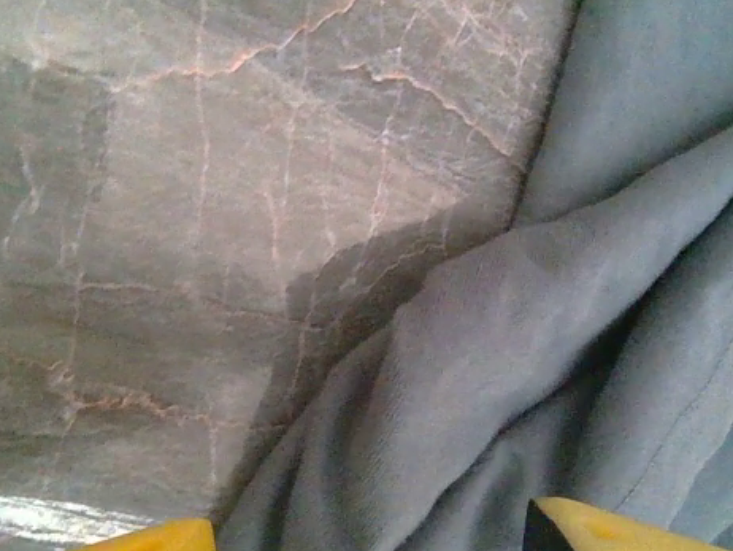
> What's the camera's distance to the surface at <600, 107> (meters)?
0.150
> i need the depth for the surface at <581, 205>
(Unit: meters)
0.152
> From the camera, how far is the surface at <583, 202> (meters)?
0.152
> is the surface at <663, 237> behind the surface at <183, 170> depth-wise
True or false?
true
